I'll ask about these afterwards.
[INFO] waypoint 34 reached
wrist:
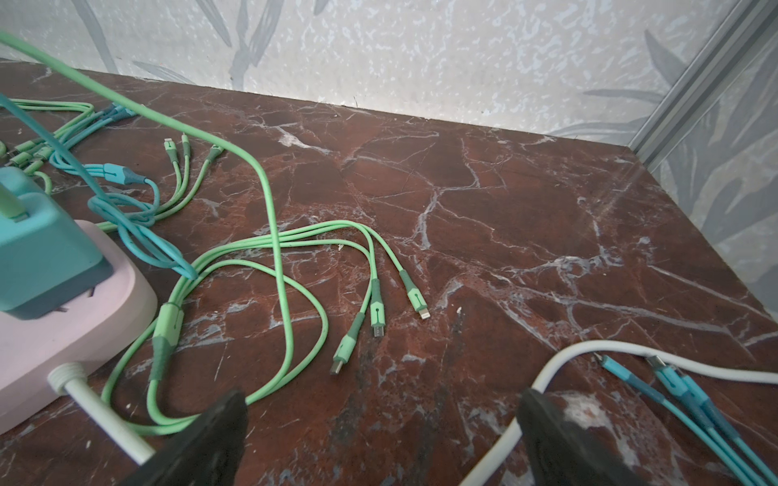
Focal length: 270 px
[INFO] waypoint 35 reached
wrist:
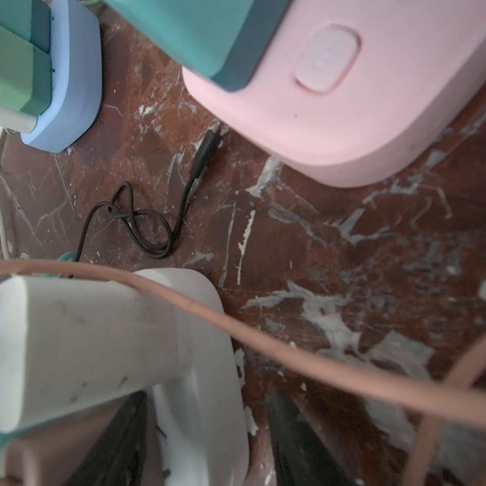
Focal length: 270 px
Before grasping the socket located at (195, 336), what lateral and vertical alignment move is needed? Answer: Left: 0.2 centimetres; up: 0.8 centimetres
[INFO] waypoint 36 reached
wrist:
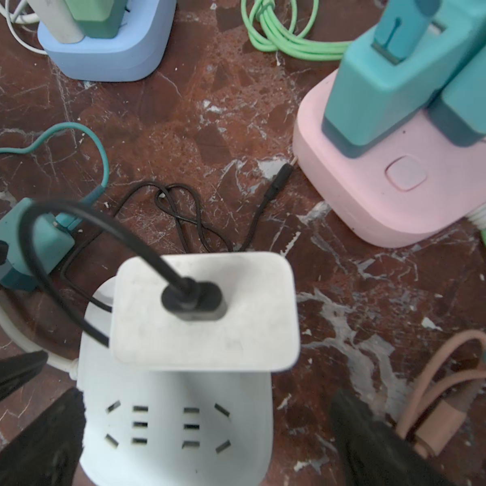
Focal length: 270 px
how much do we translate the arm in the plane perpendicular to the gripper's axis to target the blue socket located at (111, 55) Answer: Left: 6.5 centimetres; up: 11.3 centimetres
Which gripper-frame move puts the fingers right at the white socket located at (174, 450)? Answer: Left: 1.2 centimetres; down: 4.7 centimetres; forward: 1.1 centimetres
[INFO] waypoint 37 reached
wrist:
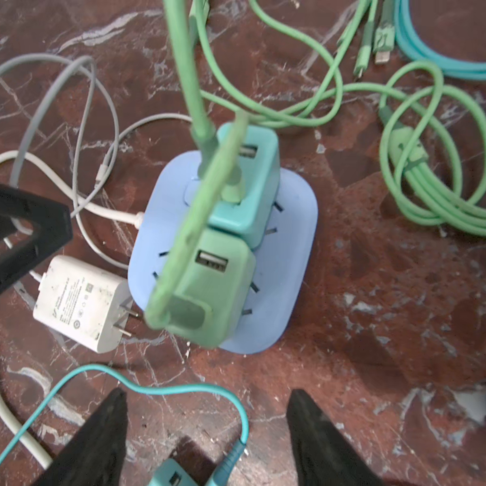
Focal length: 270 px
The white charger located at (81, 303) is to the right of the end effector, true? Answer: No
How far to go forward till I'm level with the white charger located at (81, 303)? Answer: About 8.5 centimetres
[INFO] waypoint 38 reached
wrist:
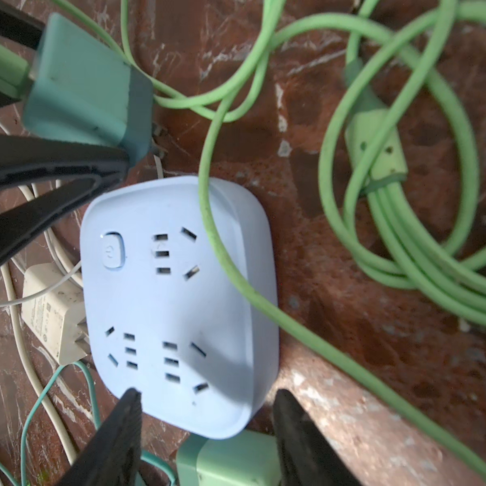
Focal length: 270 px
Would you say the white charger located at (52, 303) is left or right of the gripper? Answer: Left
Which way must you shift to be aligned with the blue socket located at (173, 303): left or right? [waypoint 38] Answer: Left
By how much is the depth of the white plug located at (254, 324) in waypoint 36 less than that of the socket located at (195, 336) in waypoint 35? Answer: 3.1 centimetres
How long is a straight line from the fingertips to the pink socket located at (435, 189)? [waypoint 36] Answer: About 13.9 centimetres
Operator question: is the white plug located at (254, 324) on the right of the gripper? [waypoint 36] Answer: Yes
